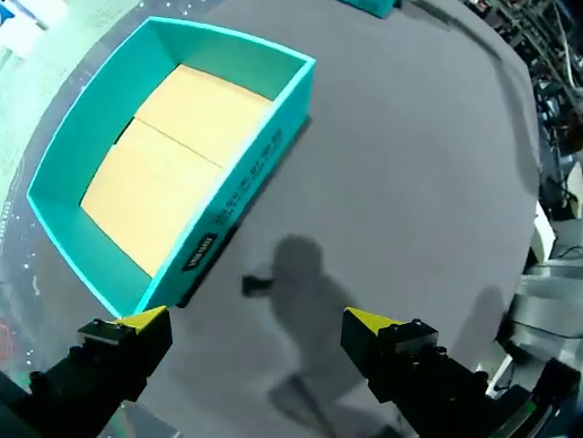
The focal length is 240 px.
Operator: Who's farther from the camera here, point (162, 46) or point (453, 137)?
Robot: point (453, 137)
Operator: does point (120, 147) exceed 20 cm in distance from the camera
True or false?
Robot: true
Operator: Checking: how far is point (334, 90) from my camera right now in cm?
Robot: roughly 37.8 cm
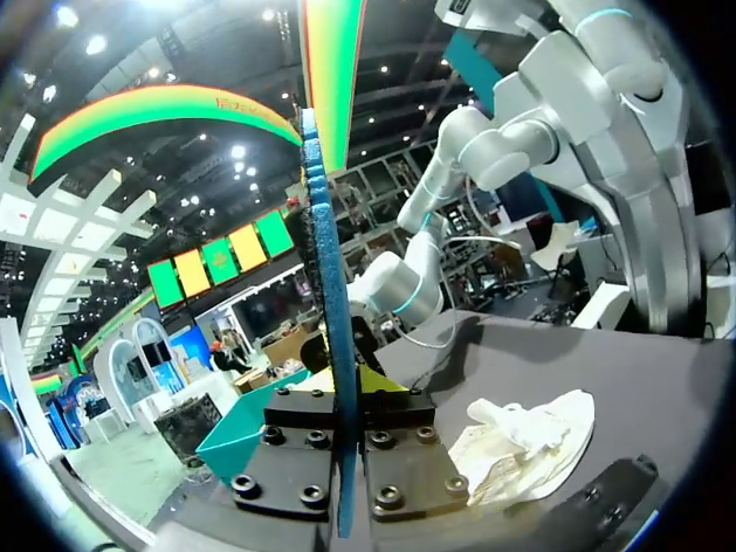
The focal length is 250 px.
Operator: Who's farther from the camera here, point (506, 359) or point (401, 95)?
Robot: point (401, 95)
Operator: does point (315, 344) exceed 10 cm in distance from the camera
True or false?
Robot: true
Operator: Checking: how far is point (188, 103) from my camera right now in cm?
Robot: roughly 236.3 cm
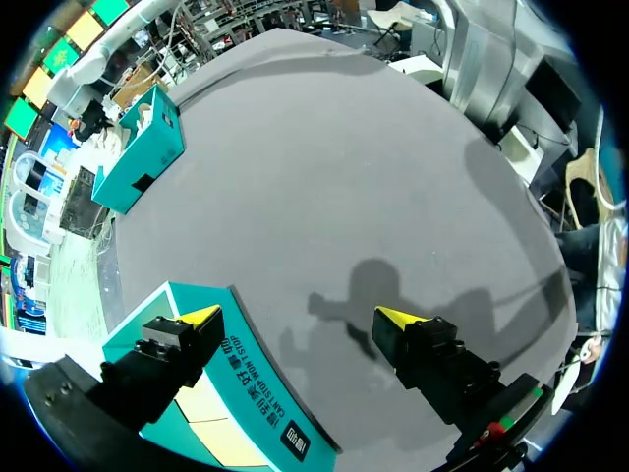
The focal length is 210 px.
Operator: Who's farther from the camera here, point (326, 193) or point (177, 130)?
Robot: point (177, 130)
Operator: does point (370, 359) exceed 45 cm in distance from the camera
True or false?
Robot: false
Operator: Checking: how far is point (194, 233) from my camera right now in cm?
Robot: roughly 37.7 cm
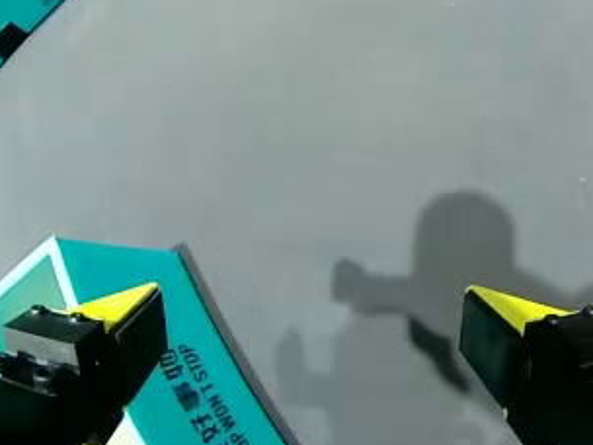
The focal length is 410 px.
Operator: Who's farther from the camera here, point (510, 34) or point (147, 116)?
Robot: point (147, 116)
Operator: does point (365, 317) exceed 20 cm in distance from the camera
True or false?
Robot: true
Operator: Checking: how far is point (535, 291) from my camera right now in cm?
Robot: roughly 26.5 cm
